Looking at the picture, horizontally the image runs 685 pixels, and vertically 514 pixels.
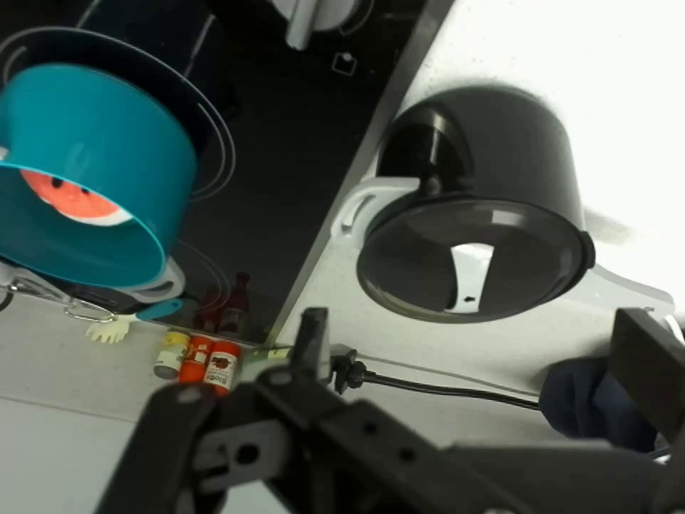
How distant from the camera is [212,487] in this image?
0.109 meters

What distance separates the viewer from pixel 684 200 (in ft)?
1.056

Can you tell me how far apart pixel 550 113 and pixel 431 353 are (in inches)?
14.87

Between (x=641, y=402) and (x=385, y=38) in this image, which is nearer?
(x=641, y=402)

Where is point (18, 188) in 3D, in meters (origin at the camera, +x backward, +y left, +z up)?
(-0.322, 0.193, 0.041)

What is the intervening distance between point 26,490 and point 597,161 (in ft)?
1.970

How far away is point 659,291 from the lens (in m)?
0.292

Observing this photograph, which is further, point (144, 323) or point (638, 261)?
point (144, 323)

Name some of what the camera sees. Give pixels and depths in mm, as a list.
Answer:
- black pot (514, 150): 234 mm
- lid (471, 265): 245 mm
- blue pot (93, 129): 265 mm

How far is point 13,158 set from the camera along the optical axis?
0.798 feet

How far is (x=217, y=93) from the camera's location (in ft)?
0.989

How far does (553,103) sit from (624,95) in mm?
35

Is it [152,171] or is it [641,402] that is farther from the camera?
[152,171]

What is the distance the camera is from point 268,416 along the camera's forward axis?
11.0 centimetres

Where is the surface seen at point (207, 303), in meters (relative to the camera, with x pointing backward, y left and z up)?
(-0.556, 0.141, -0.049)

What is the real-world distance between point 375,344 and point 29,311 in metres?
0.401

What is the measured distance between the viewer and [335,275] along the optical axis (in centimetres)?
47.3

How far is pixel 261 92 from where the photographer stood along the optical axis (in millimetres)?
296
